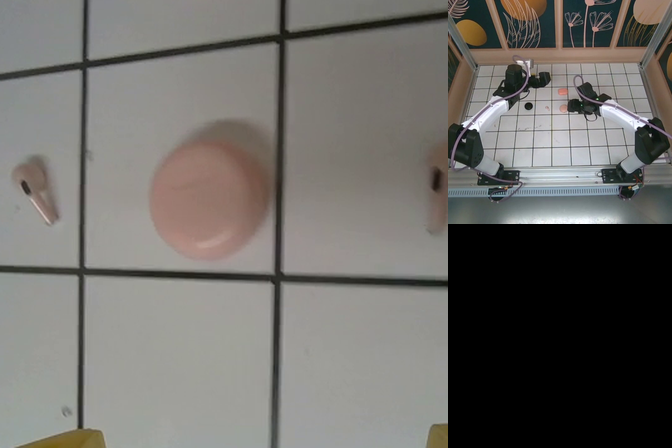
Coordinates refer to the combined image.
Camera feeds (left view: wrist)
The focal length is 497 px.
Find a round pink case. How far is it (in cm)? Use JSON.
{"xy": [211, 197], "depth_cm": 19.5}
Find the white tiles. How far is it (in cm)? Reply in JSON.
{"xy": [405, 365], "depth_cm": 19.0}
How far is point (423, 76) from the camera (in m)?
0.186
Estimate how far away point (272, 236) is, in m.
0.207
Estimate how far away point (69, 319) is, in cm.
24.3
